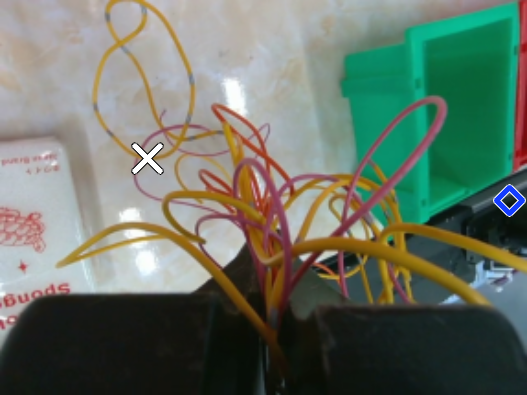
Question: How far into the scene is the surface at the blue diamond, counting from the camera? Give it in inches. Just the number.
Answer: 17.1

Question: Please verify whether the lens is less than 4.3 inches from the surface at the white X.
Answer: no

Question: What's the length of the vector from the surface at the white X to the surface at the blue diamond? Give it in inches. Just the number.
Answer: 18.4

